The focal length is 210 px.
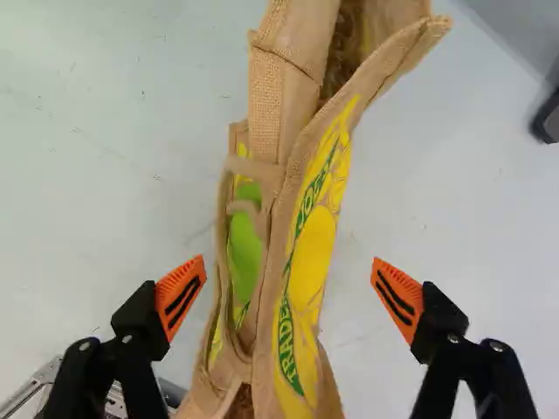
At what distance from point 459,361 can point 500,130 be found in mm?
554

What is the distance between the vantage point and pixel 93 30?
1.192ft

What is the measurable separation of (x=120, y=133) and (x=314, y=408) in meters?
0.531

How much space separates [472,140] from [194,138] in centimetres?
56.2

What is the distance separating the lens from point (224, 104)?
0.395 m

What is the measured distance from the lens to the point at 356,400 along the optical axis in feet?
1.675

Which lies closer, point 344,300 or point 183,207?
point 183,207

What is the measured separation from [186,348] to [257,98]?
540 millimetres

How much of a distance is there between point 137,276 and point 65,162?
26.2 cm

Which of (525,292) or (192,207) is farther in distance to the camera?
(525,292)

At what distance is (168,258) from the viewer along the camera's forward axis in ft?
1.425

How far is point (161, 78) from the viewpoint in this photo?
1.255 ft

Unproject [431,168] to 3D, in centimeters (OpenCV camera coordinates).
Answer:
(29.7, -10.2, 43.3)

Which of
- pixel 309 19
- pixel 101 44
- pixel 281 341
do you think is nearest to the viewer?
pixel 309 19

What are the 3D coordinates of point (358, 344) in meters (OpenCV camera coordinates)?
(0.165, 0.296, 0.487)

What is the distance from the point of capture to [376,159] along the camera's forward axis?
42.5 centimetres

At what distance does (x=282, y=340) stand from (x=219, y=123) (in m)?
0.379

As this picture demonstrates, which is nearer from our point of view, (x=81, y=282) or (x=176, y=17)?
(x=176, y=17)

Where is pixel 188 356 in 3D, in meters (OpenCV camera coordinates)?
(-0.224, 0.314, 0.469)

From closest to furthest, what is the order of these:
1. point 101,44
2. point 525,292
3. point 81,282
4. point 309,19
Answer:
point 309,19
point 101,44
point 81,282
point 525,292

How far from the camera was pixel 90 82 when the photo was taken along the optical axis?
37.7 centimetres

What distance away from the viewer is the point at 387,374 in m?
0.504

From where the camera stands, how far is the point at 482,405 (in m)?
0.091
